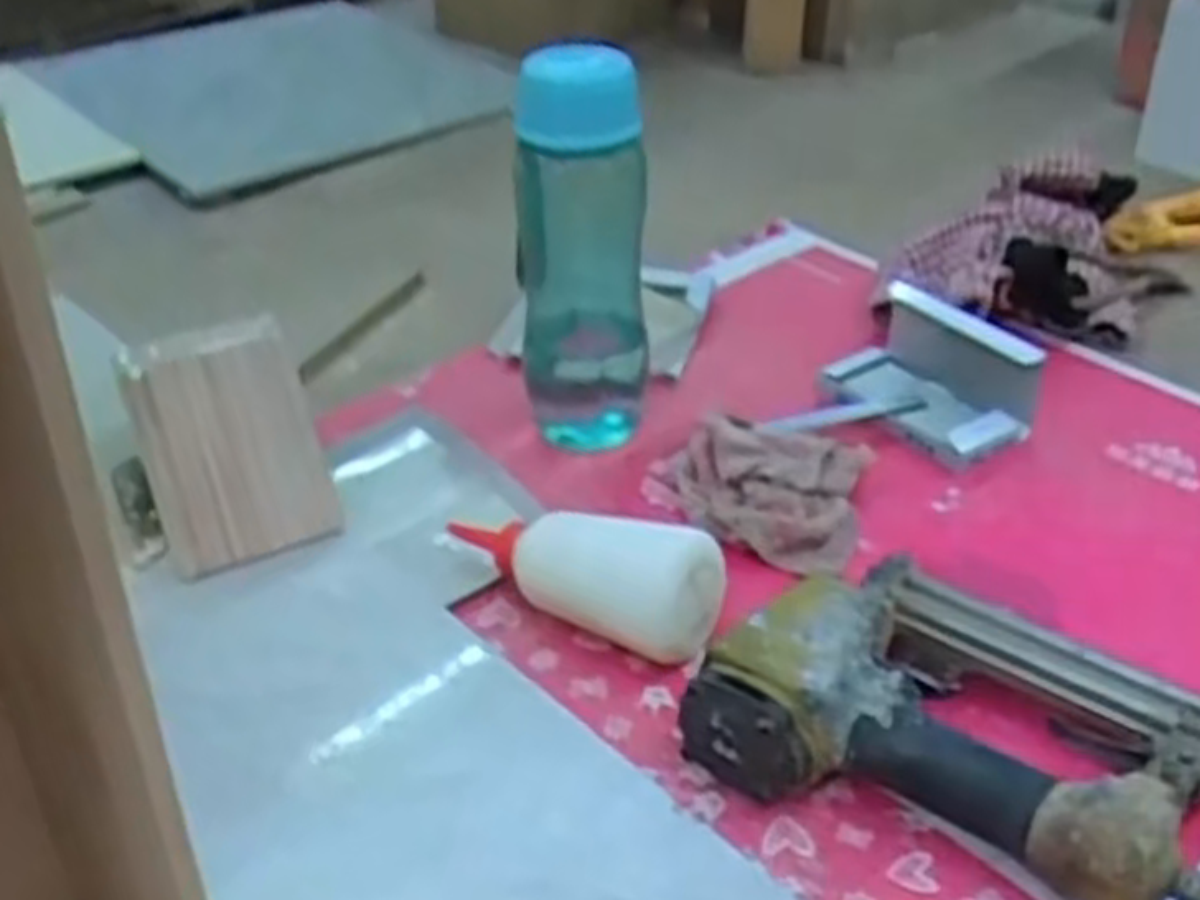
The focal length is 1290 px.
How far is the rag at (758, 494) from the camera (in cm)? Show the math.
Endpoints: (643, 480), (858, 524)
Actual size ≈ 12.8 cm
Size in the image = sqrt((858 - 643)^2 + (524 - 480)^2) = 219 px
Depth = focal length * actual size / size in the image = 1290 * 12.8 / 219 = 75.4 cm
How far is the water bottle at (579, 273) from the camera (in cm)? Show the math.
Endpoints: (582, 43), (579, 451)
Actual size ≈ 24.3 cm
Size in the image = sqrt((582 - 579)^2 + (451 - 43)^2) = 408 px
Depth = focal length * actual size / size in the image = 1290 * 24.3 / 408 = 76.8 cm
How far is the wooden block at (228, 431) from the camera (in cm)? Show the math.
Endpoints: (192, 331), (264, 556)
Actual size ≈ 12.4 cm
Size in the image = sqrt((264 - 192)^2 + (556 - 331)^2) = 236 px
Depth = focal length * actual size / size in the image = 1290 * 12.4 / 236 = 67.8 cm
